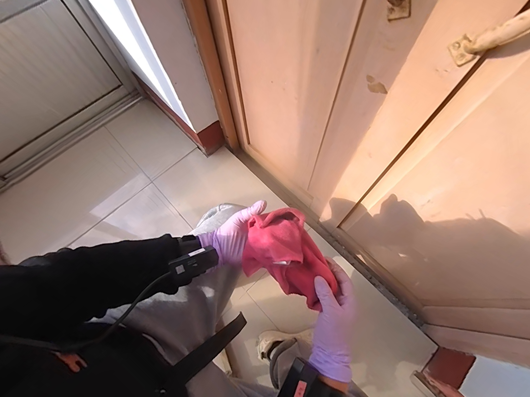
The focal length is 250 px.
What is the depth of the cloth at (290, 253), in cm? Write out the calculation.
Edges: (267, 212), (318, 311)
Physical span ≈ 17.8 cm
Span in pixels = sqrt((318 - 267)^2 + (311 - 212)^2) = 111 px
Distance from the camera = focal length * physical span / span in pixels = 250 * 17.8 / 111 = 40.1 cm
